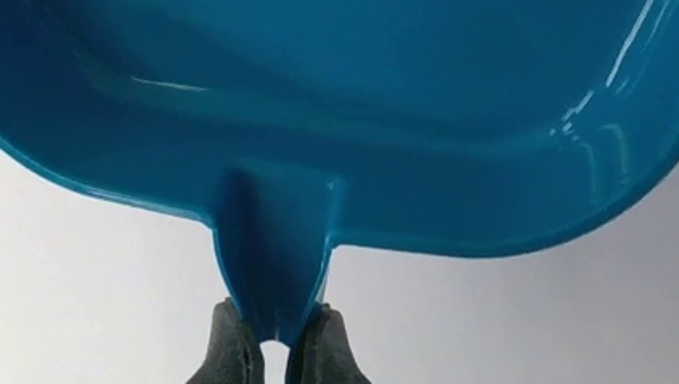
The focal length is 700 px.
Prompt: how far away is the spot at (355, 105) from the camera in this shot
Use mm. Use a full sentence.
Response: From the viewpoint of this photo, the spot at (355, 105) is 123mm away.

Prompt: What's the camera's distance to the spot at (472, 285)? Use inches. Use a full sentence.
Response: The spot at (472, 285) sits 8.9in from the camera.

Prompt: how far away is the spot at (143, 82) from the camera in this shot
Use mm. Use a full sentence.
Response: Measured from the camera, the spot at (143, 82) is 124mm away.

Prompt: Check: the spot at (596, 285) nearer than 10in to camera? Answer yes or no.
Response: yes

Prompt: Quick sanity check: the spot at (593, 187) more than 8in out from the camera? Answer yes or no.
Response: no

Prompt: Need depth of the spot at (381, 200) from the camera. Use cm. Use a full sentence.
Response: The range from the camera to the spot at (381, 200) is 11.6cm.

